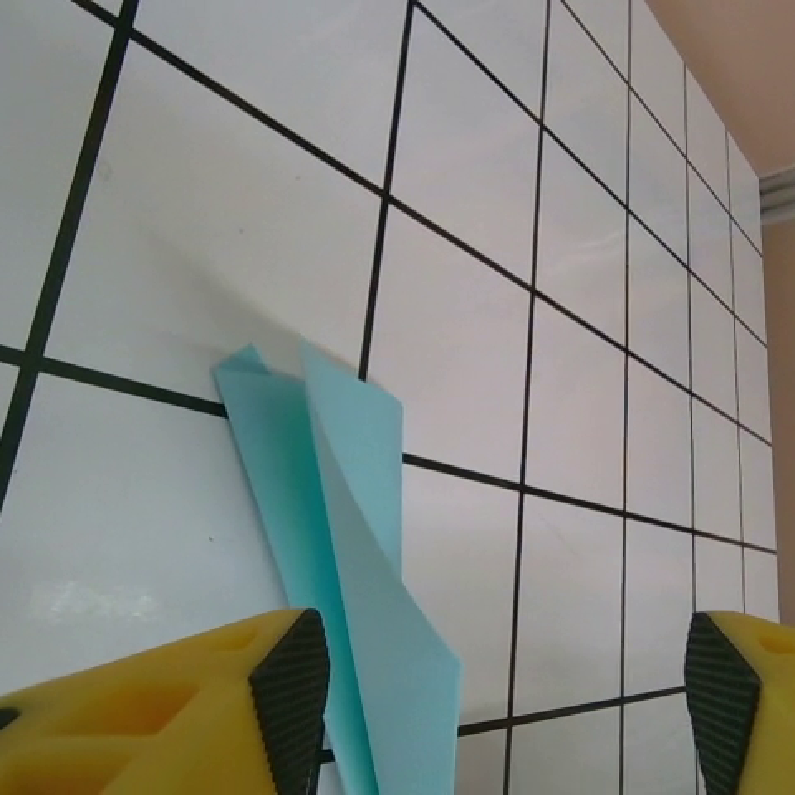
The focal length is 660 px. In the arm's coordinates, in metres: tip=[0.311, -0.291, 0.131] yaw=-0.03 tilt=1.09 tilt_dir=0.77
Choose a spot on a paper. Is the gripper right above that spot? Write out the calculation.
Paper: at (318, 443)
Going straight down, the gripper lands at: (119, 600)
Gap right in the picture ≈ 0.054 m
Gap up in the picture ≈ 0.048 m
Picture right, in the arm's axes = (cos(yaw), sin(yaw)) = (cos(-0.03), sin(-0.03)) = (1.000, -0.030)
Picture up, in the arm's axes = (-sin(yaw), cos(yaw)) = (0.030, 1.000)
Move = gap right × picture right + gap up × picture up = 0.054 × (1.000, -0.030) + 0.048 × (0.030, 1.000) = (0.055, 0.046) m
New position = tip + move = (0.311, -0.291) + (0.055, 0.046) = (0.366, -0.245) m
Length of the move = √(0.055² + 0.046²) = 0.072 m
Lined up (within 0.02 m)? 0.072 ≥ 0.02, so no
